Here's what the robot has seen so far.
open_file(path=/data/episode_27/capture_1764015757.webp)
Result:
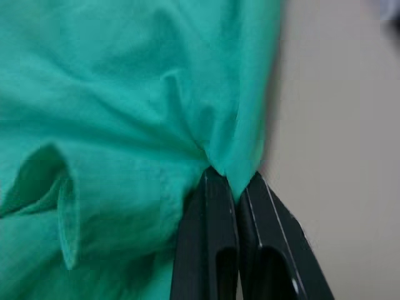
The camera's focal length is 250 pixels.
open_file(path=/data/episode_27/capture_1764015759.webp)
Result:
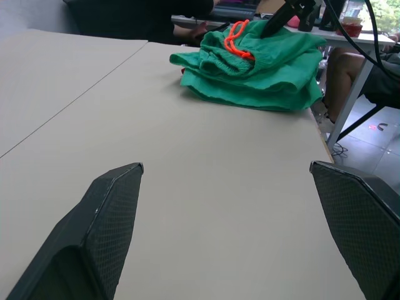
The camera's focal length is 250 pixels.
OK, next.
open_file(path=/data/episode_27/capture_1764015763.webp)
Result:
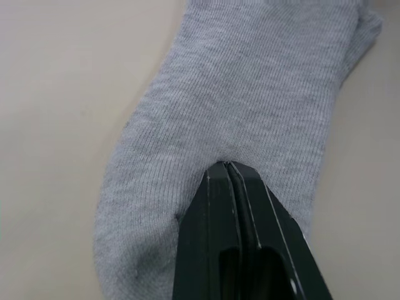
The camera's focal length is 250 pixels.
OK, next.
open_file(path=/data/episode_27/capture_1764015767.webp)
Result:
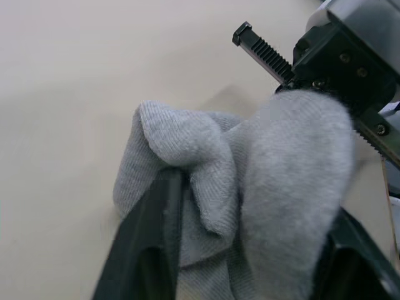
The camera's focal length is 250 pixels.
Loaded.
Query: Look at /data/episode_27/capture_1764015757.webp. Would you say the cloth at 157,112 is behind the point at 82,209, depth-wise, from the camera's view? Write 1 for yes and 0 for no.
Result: 1
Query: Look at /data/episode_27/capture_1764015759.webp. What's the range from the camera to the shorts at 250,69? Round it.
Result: 41 centimeters
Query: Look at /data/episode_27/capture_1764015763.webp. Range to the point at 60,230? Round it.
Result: 8 centimeters
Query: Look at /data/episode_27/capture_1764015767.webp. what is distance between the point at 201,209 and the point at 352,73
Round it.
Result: 8 centimeters
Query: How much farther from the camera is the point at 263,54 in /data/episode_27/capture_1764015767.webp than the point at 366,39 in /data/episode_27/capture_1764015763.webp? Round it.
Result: 5 centimeters
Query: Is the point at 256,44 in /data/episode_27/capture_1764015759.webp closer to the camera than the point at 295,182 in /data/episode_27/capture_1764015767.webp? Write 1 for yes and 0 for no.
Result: 0
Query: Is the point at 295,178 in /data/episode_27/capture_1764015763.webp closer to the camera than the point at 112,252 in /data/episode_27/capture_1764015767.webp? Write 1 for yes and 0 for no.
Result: 0
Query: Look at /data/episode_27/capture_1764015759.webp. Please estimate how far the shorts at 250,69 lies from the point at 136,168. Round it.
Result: 36 centimeters
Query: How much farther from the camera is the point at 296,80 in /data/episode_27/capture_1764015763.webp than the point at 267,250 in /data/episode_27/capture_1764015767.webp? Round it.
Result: 4 centimeters
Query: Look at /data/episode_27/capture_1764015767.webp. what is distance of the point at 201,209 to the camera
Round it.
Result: 8 centimeters
